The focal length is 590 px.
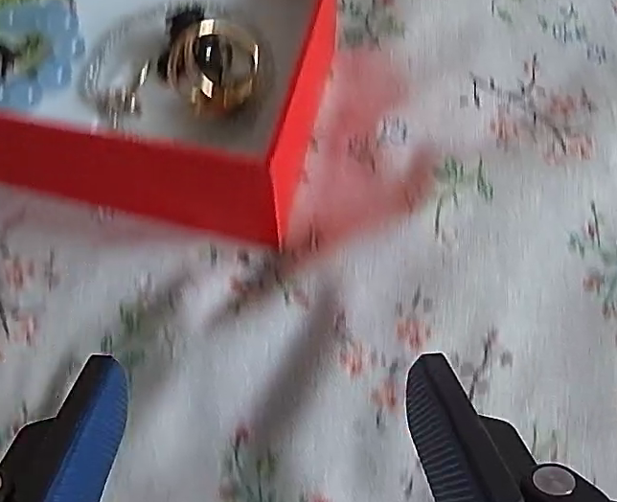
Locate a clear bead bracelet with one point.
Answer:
(106, 77)

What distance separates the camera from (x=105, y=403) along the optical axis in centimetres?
10.2

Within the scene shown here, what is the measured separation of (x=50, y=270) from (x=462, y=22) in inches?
7.64

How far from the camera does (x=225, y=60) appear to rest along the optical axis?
17.6 centimetres

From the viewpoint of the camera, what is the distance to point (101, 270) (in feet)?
0.645

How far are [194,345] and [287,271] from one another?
3.9cm

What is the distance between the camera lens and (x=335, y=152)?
21.7cm

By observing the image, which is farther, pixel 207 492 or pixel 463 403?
pixel 207 492

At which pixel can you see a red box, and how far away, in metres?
(96, 160), 0.171 metres

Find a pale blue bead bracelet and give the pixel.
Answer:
(60, 25)

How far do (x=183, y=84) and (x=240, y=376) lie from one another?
3.71 inches

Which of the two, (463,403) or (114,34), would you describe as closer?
(463,403)

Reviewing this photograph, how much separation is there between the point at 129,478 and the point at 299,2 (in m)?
0.170

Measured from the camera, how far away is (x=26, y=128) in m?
0.162

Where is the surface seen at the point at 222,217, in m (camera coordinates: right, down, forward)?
(-0.027, -0.010, 0.187)

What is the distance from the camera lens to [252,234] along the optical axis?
19.4 cm

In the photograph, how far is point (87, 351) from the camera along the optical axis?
7.51 inches

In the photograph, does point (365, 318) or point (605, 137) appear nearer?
point (365, 318)

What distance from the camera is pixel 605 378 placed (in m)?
0.179

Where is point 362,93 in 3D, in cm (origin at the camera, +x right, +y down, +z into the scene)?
(2.2, -6.2, 22.5)
